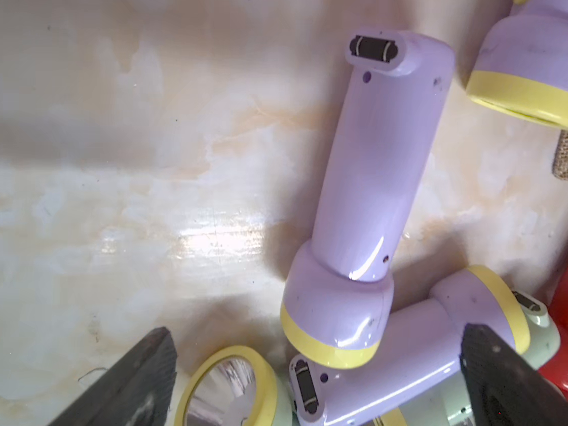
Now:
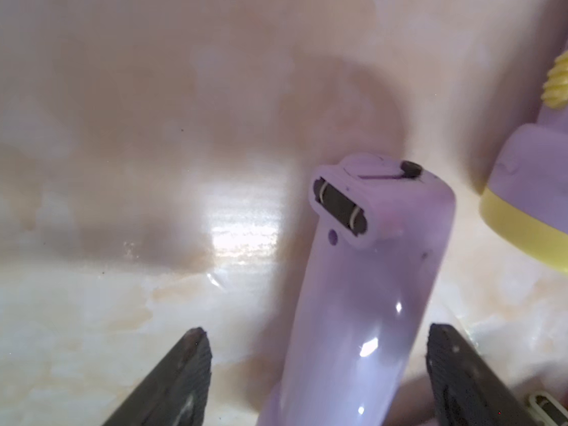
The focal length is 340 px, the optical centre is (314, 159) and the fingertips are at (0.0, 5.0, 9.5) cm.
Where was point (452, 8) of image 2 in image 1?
out of view
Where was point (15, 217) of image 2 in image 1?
[116, 58]
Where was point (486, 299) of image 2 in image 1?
[469, 189]
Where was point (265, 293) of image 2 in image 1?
[300, 159]
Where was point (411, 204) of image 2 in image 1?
[425, 41]
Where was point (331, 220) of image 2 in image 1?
[366, 63]
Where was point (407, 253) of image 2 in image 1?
[423, 78]
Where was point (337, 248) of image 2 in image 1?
[369, 86]
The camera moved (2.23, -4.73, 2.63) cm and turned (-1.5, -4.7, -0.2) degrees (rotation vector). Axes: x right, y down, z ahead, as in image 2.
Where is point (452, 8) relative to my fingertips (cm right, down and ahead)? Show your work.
Match in image 1: out of view, so can't triangulate
Estimated depth ≈ 9.6 cm
Right of the camera ≈ 3.9 cm
Down from the camera ≈ -4.0 cm
Offset = (right, down, depth) − fingertips = (3.9, -4.0, 9.6) − (0.0, 5.0, 9.5) = (3.9, -9.0, 0.1) cm
Would the fingertips close on that exact spot? no
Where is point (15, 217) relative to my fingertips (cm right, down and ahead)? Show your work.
Match in image 1: (116, 58)
Lens distortion: small
Corrected for the turn = (116, 58) rotated by (1.5, 4.7, 0.2) degrees = (151, 52)
Shift in y = 52 − 217 = -165 px
Pixels from centre = 52 − 159 = -107 px
Depth = (focal length × move down − pixels from centre × move ahead) / shift = (340 × (-4.73) − (-107) × 2.63) / (-165) = (-1608.2 − (-281.41)) / (-165) = -1326.79 / (-165) = 8.0 cm
Right of the camera = (x − centre x) × depth / focal length = (15 − 314) × 8.0 / 340 = -7.0 cm
Down from the camera = (y − centre y) × depth / focal length = (217 − 159) × 8.0 / 340 = 1.4 cm
Offset = (right, down, depth) − fingertips = (-7.0, 1.4, 8.0) − (0.0, 5.0, 9.5) = (-7.0, -3.6, -1.5) cm
Would the fingertips close on that exact spot? no
